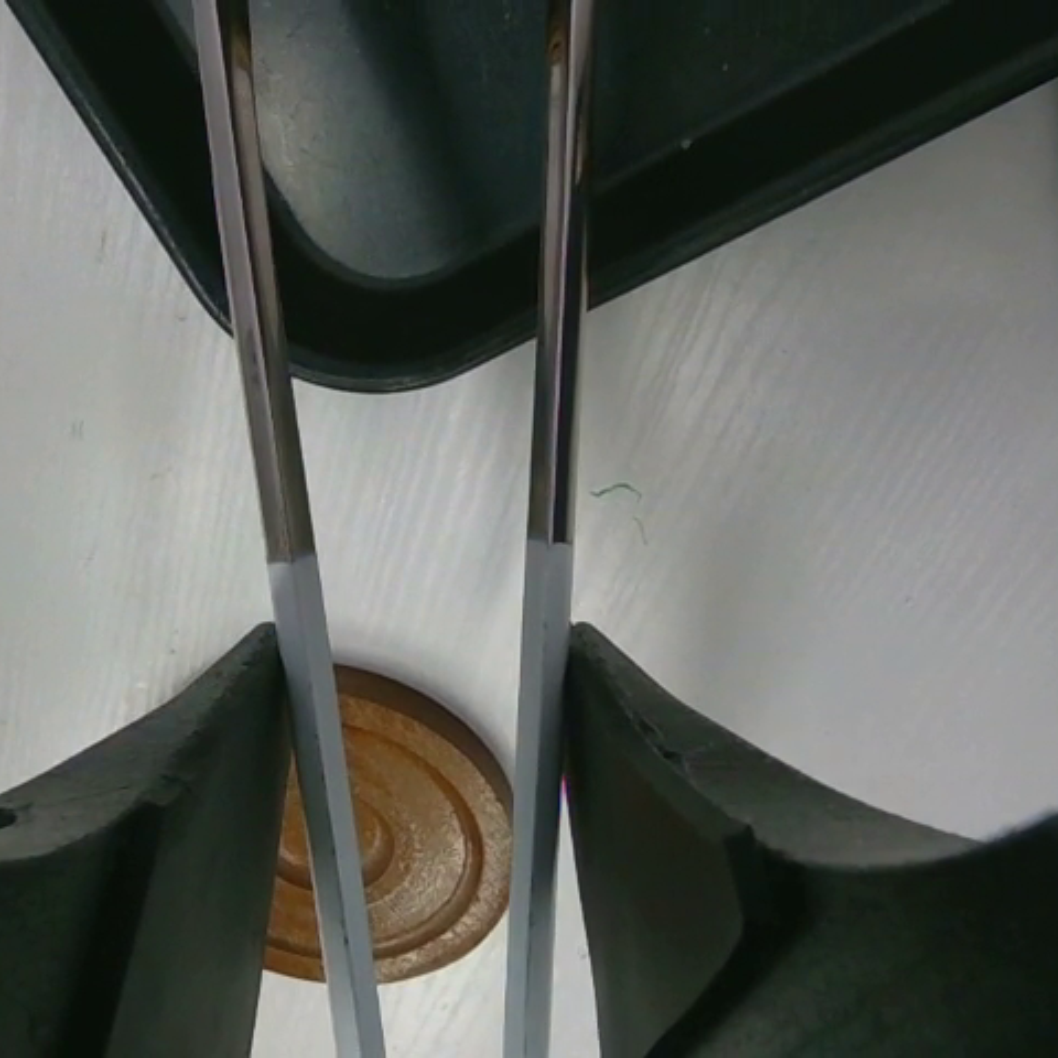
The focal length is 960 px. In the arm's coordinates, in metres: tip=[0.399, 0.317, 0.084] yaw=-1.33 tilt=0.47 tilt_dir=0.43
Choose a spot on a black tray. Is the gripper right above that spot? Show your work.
Black tray: at (759, 98)
Spot straight below the gripper: (458, 473)
Error right in the picture ≈ 0.055 m
Error up in the picture ≈ 0.078 m
Picture right, in the arm's axes = (cos(yaw), sin(yaw)) = (cos(-1.33), sin(-1.33)) = (0.238, -0.971)
Picture up, in the arm's axes = (-sin(yaw), cos(yaw)) = (0.971, 0.238)
Move = error right × picture right + error up × picture up = 0.055 × (0.238, -0.971) + 0.078 × (0.971, 0.238) = (0.089, -0.035) m
Goal = tip + move = (0.399, 0.317) + (0.089, -0.035) = (0.488, 0.282) m
Length of the move = √(0.089² + (-0.035)²) = 0.096 m
Lined up (within 0.02 m)? 0.096 ≥ 0.02, so no
